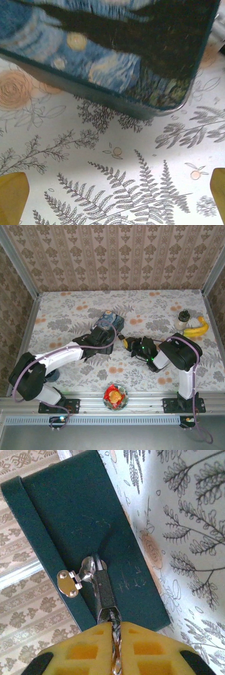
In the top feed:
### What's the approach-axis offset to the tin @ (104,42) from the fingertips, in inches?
1.5 inches

